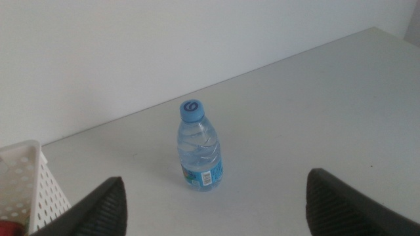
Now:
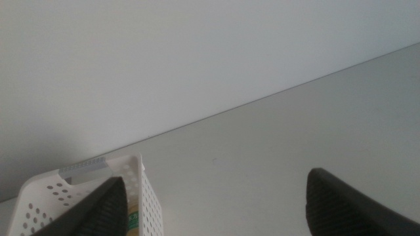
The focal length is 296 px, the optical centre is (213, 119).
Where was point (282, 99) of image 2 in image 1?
[203, 94]
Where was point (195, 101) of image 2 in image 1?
[111, 95]
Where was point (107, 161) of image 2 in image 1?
[0, 154]
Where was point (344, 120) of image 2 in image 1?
[258, 110]
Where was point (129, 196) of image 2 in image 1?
[29, 194]
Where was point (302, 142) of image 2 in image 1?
[219, 132]
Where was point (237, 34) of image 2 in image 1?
[150, 24]
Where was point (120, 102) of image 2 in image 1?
[23, 95]
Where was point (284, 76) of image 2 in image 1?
[203, 71]
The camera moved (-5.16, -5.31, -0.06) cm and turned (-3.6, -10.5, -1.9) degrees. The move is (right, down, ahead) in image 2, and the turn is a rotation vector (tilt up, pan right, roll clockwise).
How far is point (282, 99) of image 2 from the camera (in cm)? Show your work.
Match in image 1: (203, 94)
Lens distortion: small
Corrected for the turn = (203, 94) rotated by (3.6, 10.5, 1.9) degrees = (259, 75)
Parallax in y = 75 − 99 = -24 px
Pixels from centre = 75 − 119 = -44 px
Depth = (focal length × move down − pixels from centre × move ahead) ÷ parallax = (296 × (-5.31) − (-44) × (-0.06)) ÷ (-24) = (-1571.76 − 2.64) ÷ (-24) = -1574.4 ÷ (-24) = 65.6 cm
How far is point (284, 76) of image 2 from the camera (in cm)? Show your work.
Match in image 1: (203, 71)
Lens distortion: small
Corrected for the turn = (203, 71) rotated by (3.6, 10.5, 1.9) degrees = (260, 52)
Parallax in x = 260 − 284 = -24 px
Pixels from centre = 260 − 213 = 47 px
Depth = (focal length × move right − pixels from centre × move ahead) ÷ parallax = (296 × (-5.16) − 47 × (-0.06)) ÷ (-24) = (-1527.36 − (-2.82)) ÷ (-24) = -1524.54 ÷ (-24) = 63.5 cm
